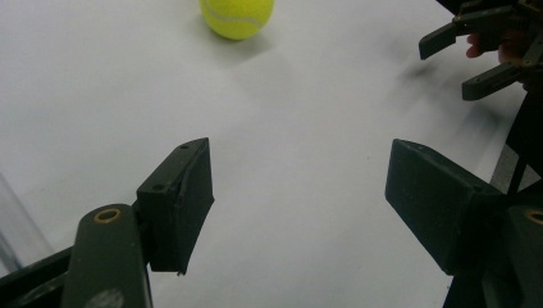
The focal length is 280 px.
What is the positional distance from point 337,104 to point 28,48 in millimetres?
257

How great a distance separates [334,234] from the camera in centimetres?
21.2

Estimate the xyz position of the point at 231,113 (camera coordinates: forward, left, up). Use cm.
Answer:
(23.2, 3.4, 3.4)

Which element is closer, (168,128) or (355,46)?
(168,128)

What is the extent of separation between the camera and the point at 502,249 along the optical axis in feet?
0.213

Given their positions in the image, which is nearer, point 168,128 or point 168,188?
point 168,188

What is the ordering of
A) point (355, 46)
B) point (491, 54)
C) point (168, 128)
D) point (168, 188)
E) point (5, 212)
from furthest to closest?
1. point (491, 54)
2. point (355, 46)
3. point (168, 128)
4. point (5, 212)
5. point (168, 188)

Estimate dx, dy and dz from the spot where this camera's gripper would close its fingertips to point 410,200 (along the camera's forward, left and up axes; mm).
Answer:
(-19, -36, -14)

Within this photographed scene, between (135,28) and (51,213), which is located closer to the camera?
(51,213)

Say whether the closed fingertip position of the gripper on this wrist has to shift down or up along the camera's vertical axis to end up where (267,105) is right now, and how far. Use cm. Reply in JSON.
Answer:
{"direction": "up", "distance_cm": 4.5}

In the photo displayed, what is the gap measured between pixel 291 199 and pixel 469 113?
27.1 centimetres

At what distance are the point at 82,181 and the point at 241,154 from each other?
4.21 inches

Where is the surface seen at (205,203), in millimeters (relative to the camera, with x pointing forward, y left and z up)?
(97, 23, -17)

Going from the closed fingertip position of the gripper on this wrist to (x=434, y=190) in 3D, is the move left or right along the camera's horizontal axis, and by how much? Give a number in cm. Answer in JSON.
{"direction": "right", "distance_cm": 3.8}

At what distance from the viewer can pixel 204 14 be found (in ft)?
0.793

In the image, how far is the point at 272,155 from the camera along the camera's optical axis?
0.741 feet

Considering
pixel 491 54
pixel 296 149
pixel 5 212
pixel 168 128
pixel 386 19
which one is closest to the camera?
pixel 5 212

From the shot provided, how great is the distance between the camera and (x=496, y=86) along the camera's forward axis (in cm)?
24.3

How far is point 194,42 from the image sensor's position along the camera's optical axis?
253 millimetres

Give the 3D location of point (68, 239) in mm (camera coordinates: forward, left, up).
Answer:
(160, 118, -49)

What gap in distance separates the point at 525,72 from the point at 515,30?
2.98 inches

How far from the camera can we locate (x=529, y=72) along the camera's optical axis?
23.2 cm

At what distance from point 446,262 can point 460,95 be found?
0.347 metres

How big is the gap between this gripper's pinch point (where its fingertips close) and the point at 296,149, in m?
0.125

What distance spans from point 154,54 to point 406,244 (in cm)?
26.4

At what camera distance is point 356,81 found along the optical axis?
11.80 inches

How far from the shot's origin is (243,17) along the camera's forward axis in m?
0.228
